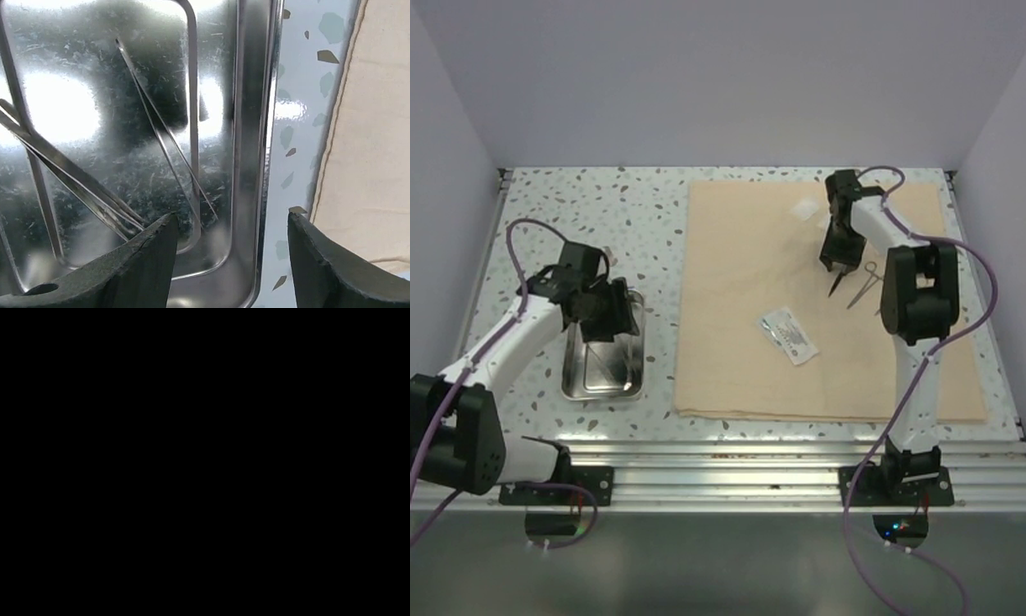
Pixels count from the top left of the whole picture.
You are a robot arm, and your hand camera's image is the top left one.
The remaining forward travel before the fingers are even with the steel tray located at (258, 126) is 5.3 cm.
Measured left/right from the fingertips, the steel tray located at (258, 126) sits 1.3 cm right.
